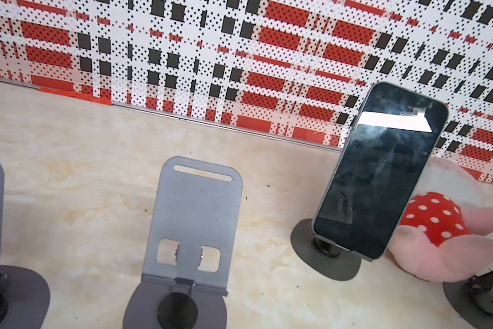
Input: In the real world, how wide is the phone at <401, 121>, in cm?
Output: About 7.0cm.
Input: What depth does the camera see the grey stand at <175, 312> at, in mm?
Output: About 242mm.
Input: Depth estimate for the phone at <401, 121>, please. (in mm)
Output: About 266mm.
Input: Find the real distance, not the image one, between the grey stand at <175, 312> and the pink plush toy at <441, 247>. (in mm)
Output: About 279mm.
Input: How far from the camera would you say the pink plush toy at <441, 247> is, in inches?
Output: About 12.1in.
